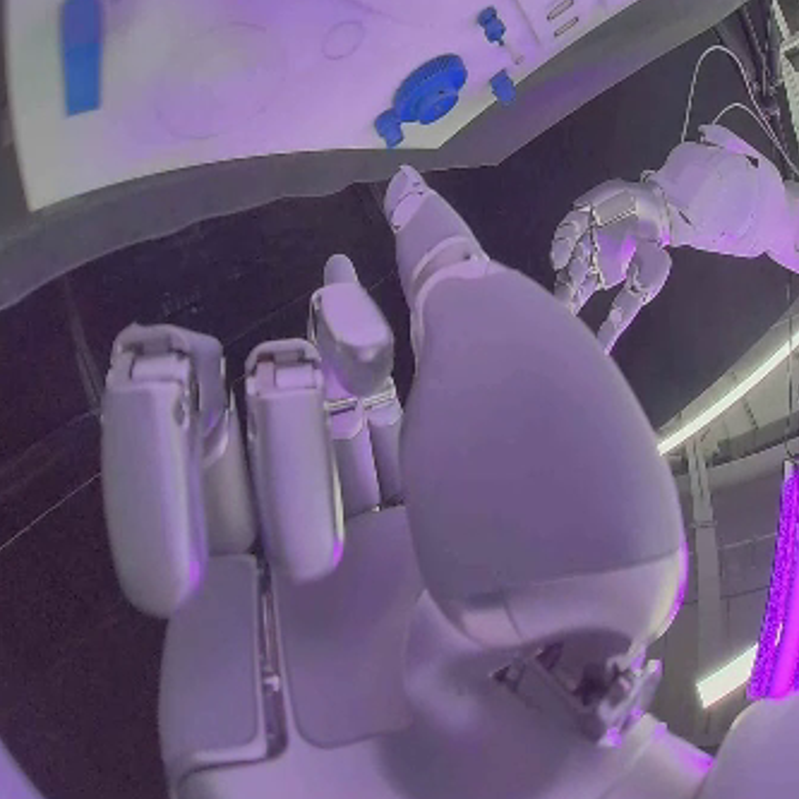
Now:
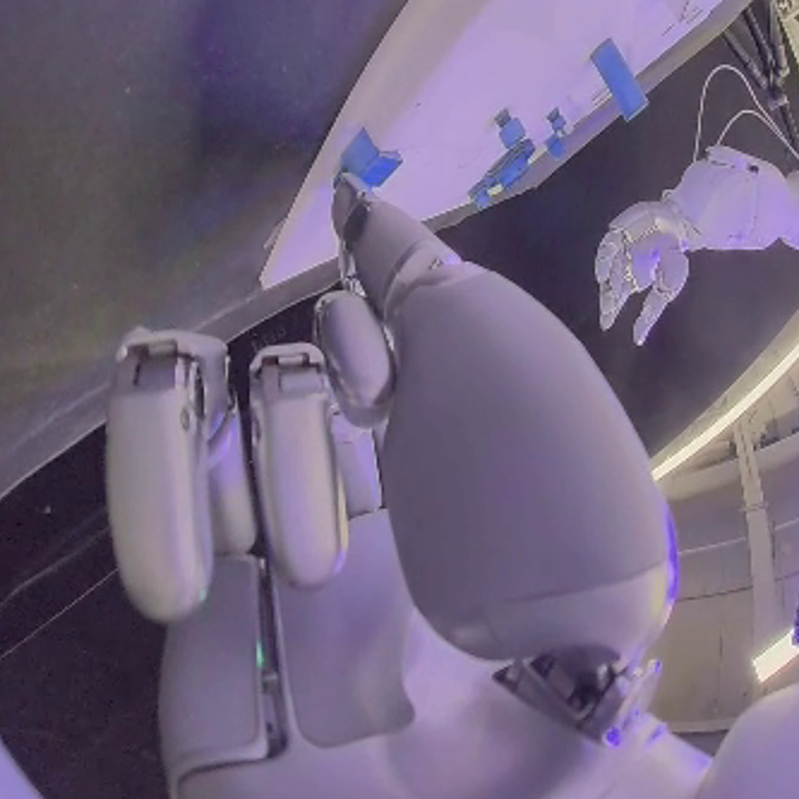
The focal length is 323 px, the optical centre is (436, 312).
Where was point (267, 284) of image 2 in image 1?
[45, 194]
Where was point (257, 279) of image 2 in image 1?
[30, 185]
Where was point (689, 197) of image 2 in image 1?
[677, 180]
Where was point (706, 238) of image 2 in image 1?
[695, 231]
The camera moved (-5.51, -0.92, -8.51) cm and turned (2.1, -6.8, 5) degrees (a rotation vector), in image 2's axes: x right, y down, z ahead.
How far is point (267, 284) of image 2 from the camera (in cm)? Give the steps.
In image 1: (45, 194)
Lens distortion: too large to triangulate
Depth ≈ 17.4 cm
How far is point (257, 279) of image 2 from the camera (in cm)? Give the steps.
In image 1: (30, 185)
Lens distortion: too large to triangulate
Depth ≈ 16.7 cm
